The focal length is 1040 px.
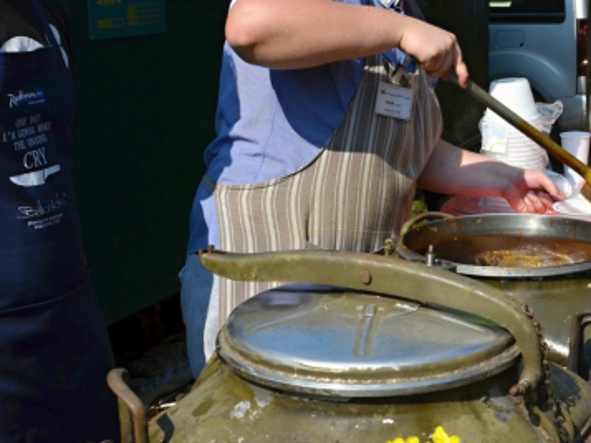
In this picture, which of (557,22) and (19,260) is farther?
(557,22)

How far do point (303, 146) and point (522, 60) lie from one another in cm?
693

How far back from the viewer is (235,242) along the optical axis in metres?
2.23

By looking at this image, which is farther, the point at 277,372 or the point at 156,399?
the point at 156,399

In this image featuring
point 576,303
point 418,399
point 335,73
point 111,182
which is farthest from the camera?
point 111,182

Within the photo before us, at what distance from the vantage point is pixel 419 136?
2.31 metres

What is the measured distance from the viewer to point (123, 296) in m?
4.97

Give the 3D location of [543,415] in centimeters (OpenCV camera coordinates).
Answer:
(33, 26, 140)

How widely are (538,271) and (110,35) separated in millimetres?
3380

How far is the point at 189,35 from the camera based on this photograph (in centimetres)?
534

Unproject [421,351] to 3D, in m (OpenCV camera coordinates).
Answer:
(0.16, 0.16, 1.33)

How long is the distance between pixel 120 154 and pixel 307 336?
11.9 ft

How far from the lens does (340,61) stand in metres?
2.11

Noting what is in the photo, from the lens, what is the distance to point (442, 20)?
7.64 m

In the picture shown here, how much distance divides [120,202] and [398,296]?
3.57m

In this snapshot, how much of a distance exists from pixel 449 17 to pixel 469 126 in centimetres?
94

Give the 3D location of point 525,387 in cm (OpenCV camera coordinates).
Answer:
(30, 21, 134)

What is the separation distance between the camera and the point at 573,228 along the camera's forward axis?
2083 millimetres

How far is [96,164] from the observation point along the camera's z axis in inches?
186

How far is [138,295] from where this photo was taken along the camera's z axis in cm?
508

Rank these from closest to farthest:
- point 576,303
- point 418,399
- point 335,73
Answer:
1. point 418,399
2. point 576,303
3. point 335,73

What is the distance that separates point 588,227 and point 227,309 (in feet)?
2.51

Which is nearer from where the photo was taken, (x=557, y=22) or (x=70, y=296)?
(x=70, y=296)
